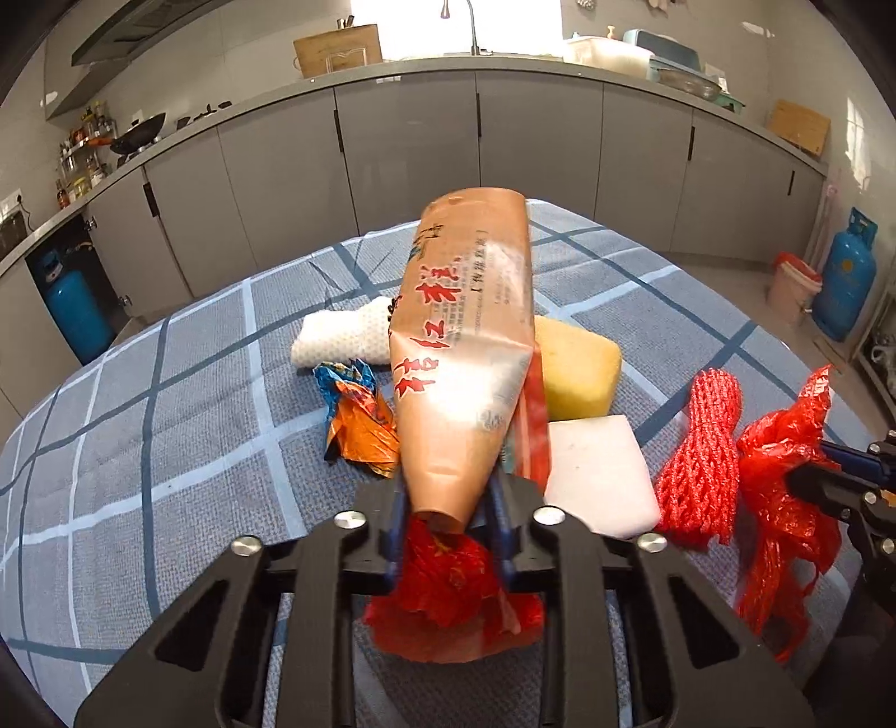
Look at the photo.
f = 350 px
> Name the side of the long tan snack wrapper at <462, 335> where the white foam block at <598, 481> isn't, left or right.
Left
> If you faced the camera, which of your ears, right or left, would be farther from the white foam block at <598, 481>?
Right
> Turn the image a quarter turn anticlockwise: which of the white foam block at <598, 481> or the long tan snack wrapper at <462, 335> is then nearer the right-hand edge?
The white foam block
